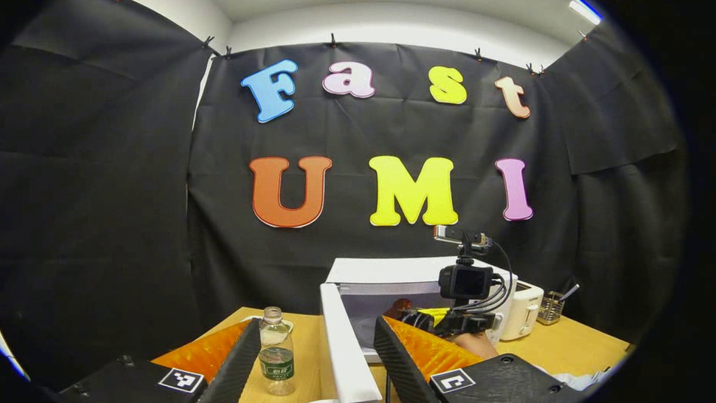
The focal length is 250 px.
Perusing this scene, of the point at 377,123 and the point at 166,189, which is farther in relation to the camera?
the point at 377,123

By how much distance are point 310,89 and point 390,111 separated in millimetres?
341

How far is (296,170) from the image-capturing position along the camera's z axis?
854mm

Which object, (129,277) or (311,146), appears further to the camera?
(311,146)

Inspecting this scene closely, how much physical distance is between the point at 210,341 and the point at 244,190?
0.801 m

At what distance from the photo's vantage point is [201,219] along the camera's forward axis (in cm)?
75.5

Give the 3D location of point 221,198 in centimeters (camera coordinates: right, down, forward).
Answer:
(-47.8, -1.8, 77.7)

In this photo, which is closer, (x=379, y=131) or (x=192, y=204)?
(x=192, y=204)

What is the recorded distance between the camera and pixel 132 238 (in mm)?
496

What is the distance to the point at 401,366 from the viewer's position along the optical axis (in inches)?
3.52

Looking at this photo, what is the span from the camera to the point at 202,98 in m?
0.810

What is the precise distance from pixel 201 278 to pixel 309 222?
1.556 feet

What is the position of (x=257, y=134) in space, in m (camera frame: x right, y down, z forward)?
(-0.376, -0.297, 0.860)

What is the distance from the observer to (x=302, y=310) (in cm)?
76.1

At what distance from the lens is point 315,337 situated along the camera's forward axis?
1.772ft

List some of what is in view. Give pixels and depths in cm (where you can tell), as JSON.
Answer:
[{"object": "clear plastic bottle", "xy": [277, 352]}, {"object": "small utensil holder", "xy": [552, 308]}, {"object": "food", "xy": [401, 308]}, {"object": "white toaster", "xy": [520, 309], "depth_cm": 44.7}]

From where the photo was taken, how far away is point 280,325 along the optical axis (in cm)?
30.5

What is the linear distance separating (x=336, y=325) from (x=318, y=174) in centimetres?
68.3
